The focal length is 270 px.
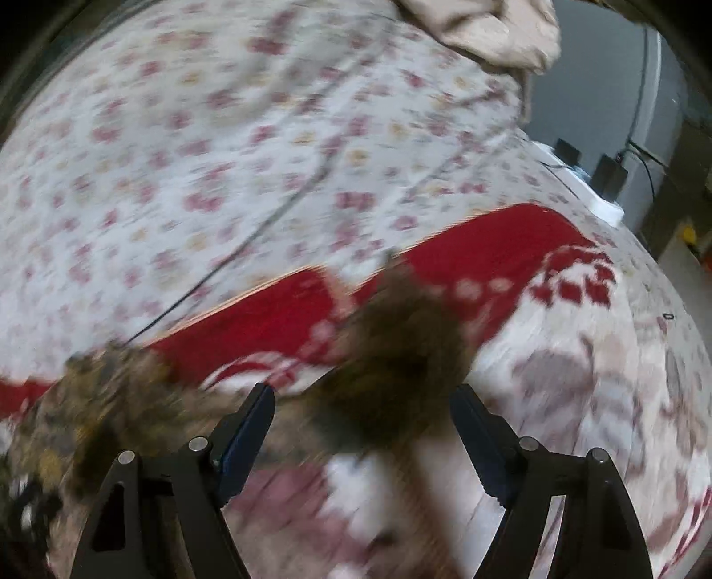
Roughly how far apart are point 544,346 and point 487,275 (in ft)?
0.261

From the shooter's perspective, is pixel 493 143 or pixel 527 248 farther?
pixel 493 143

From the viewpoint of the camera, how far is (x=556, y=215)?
243 mm

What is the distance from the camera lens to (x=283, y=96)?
0.283 metres

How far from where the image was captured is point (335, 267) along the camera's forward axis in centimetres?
30.1

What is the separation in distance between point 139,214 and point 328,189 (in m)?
0.288

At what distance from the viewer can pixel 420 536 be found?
142 mm

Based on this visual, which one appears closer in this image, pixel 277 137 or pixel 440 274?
pixel 440 274

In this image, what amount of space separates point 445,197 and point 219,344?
0.342 m

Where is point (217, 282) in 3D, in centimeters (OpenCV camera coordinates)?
(-19.0, -4.3, 33.7)

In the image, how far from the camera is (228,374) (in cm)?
28.2

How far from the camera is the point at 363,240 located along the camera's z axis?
0.327 metres

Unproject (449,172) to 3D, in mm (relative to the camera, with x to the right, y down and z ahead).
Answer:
(134, -207, 346)

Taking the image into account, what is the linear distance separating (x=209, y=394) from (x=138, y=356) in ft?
0.402

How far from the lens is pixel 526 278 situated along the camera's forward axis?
204 mm

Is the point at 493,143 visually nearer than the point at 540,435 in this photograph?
No

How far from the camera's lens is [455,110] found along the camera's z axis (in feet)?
1.059
